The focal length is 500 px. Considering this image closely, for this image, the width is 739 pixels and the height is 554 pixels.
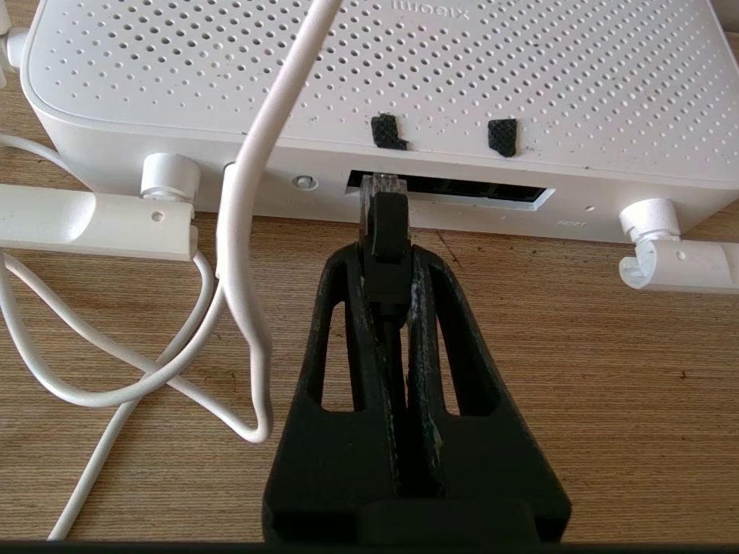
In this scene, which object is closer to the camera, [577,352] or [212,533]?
[212,533]

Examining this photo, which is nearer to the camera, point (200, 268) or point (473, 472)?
point (473, 472)

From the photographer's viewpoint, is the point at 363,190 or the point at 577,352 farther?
the point at 577,352

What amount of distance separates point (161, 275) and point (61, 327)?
0.098 ft

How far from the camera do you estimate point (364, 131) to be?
131mm

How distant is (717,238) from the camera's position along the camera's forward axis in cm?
18.6

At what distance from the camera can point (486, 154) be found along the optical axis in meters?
0.136

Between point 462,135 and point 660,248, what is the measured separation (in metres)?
0.066

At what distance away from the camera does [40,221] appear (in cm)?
11.7

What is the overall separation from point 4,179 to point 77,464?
0.299 feet

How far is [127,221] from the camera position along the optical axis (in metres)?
0.120

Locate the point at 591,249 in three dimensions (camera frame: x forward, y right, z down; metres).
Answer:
(0.174, 0.075, -0.009)

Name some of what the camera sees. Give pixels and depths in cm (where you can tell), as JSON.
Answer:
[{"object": "router", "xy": [388, 85], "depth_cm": 13.9}, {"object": "ethernet cable", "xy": [384, 230]}]

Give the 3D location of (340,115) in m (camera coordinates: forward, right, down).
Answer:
(0.132, -0.008, -0.042)

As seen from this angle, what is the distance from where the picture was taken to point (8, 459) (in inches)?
4.58

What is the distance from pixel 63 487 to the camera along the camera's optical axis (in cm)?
11.6

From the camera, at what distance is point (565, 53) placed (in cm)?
15.4

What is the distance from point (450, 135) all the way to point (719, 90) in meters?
0.093
